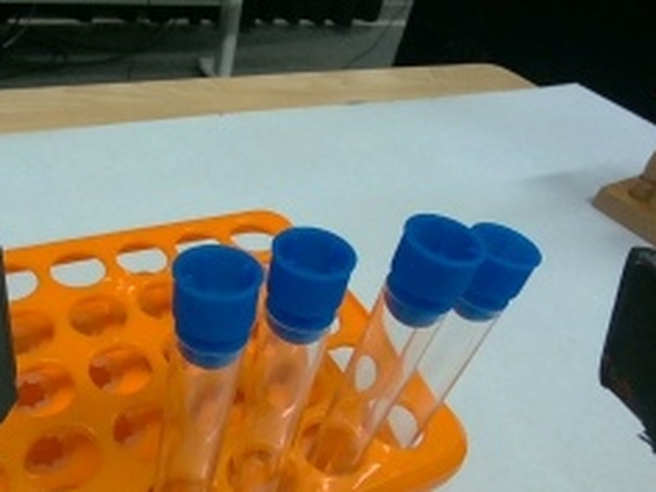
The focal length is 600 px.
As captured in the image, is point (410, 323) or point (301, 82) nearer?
point (410, 323)

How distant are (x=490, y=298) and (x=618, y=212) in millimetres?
318

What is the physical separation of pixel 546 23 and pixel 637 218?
98.1 cm

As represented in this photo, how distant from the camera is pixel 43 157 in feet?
1.041

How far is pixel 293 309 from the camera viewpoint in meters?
0.115

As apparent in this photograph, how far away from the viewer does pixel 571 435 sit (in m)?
0.261

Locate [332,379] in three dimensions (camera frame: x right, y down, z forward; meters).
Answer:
(0.001, 0.041, 0.188)

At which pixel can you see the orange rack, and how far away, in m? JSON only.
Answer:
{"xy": [79, 465], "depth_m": 0.146}

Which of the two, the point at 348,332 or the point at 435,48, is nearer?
the point at 348,332

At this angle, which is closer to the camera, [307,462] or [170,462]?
[170,462]

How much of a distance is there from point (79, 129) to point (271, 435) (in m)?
0.273

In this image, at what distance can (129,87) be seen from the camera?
17.74 inches

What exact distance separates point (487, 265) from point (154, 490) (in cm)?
9.3

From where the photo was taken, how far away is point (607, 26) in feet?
3.821

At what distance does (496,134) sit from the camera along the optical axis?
0.488 meters

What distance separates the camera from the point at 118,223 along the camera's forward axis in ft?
0.948

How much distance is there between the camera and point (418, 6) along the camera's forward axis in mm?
1511

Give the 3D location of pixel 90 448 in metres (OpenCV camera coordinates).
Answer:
(-0.061, 0.052, 0.148)
